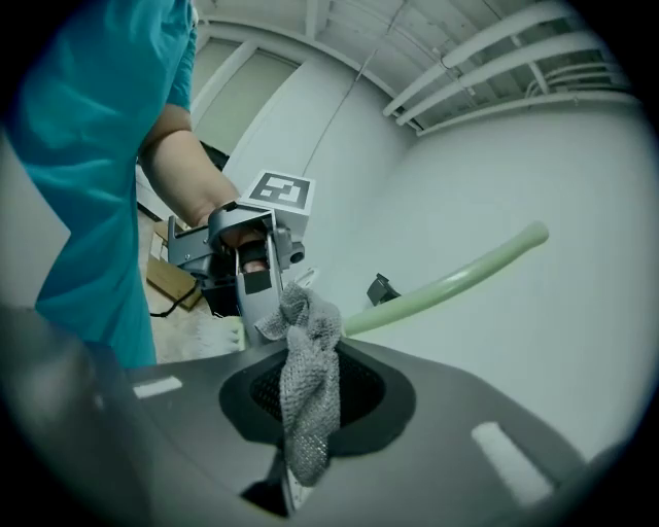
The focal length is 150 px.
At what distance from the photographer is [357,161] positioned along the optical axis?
1.455 meters

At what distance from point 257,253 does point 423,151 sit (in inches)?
67.96

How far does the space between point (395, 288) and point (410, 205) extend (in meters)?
0.634

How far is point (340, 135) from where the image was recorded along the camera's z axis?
134.7 cm

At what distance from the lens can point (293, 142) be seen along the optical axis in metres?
1.324

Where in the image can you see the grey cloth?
(308, 391)

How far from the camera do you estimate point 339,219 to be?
1639mm

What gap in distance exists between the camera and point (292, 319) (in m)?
0.105

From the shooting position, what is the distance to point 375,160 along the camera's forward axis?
146.7 centimetres

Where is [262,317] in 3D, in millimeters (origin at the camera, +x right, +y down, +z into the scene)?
(-46, 41, 102)

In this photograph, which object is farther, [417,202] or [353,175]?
[353,175]

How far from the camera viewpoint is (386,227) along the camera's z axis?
3.706 feet

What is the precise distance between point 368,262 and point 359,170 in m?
1.042

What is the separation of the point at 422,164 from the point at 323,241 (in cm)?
121.7

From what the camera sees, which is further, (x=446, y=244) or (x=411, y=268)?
(x=411, y=268)

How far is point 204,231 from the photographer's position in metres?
0.124

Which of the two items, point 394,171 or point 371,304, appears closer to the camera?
point 371,304

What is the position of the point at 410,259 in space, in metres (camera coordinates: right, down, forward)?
(0.455, 0.002, 0.791)
